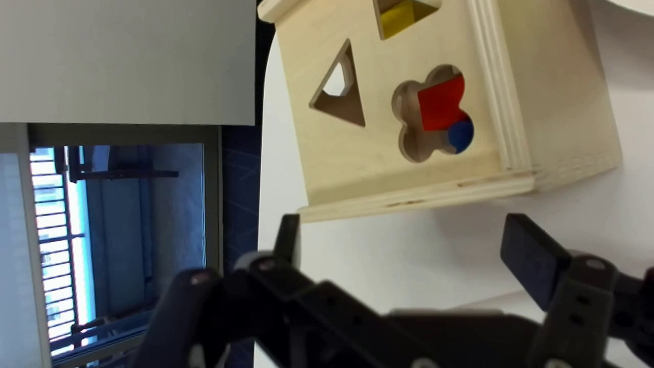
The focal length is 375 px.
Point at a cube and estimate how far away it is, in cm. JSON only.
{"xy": [378, 148], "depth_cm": 18.5}
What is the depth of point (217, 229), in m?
2.407
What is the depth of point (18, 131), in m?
1.602
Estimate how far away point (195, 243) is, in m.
2.463
